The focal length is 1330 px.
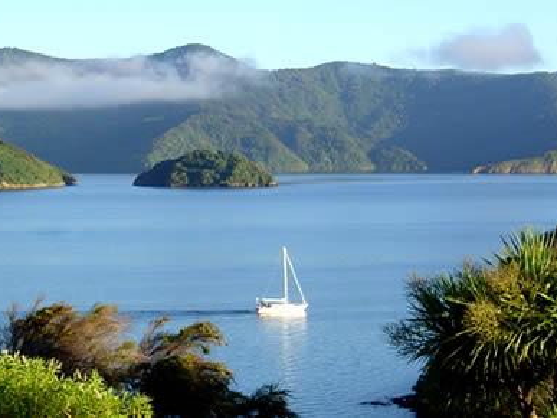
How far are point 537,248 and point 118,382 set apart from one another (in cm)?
1180

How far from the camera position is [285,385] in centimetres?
4587

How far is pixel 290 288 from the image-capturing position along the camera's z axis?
7950cm

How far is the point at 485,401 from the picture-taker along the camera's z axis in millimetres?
24468

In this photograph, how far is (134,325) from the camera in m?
59.2

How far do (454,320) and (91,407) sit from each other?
7881mm

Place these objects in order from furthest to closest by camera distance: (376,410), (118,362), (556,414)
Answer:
(376,410), (118,362), (556,414)

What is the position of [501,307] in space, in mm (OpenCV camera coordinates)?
(3922, 1734, 23295)

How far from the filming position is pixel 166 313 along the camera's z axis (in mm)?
66802

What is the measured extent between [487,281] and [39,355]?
13.6m

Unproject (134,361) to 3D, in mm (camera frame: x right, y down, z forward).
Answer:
(-3488, 3680, 32188)

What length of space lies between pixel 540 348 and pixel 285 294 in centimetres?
4797

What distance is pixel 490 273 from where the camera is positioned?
2392 cm

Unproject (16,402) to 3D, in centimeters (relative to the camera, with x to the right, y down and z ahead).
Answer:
(-379, 280, 1922)

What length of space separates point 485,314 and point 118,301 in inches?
1952

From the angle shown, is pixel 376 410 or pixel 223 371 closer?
pixel 223 371

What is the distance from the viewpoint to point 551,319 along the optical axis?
2316cm

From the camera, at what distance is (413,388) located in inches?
1719

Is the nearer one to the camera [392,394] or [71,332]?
[71,332]

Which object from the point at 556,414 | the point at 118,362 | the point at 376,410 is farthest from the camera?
the point at 376,410

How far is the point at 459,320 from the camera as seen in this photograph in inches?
947

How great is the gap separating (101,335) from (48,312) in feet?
4.75

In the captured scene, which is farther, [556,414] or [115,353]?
[115,353]
